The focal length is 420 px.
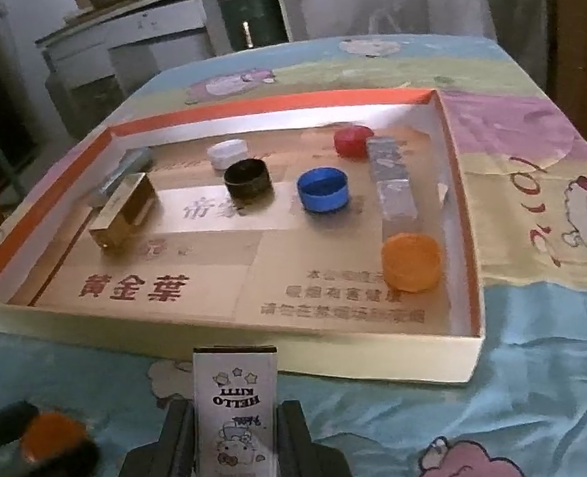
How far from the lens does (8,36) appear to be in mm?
2076

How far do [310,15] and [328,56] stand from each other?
160.4cm

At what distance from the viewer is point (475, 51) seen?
0.48 meters

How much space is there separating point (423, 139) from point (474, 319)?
0.18 metres

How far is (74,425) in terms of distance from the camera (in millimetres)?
157

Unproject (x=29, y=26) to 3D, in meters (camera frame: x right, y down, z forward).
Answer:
(-1.593, -1.448, 2.050)

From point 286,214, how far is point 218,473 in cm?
16.8

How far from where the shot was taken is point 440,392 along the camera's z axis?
5.94 inches

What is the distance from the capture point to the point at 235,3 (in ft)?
5.19

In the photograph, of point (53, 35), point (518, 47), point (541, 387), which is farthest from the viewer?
point (53, 35)

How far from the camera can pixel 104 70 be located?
68.80 inches

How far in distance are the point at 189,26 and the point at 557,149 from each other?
5.442 ft

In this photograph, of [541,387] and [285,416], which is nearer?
[285,416]

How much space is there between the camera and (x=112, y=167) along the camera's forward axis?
370mm

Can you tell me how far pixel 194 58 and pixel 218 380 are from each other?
2071 mm

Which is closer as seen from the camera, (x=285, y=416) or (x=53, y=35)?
(x=285, y=416)

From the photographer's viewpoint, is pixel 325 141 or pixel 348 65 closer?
pixel 325 141

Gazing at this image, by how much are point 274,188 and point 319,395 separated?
0.15 m

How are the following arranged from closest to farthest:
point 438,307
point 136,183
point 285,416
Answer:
point 285,416
point 438,307
point 136,183

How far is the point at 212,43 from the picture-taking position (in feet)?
5.39

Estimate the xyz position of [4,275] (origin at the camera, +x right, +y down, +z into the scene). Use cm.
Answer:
(-20.6, 2.0, 25.0)

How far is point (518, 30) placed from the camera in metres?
1.24

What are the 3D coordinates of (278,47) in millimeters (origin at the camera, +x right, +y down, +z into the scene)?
(-15, -300, 607)
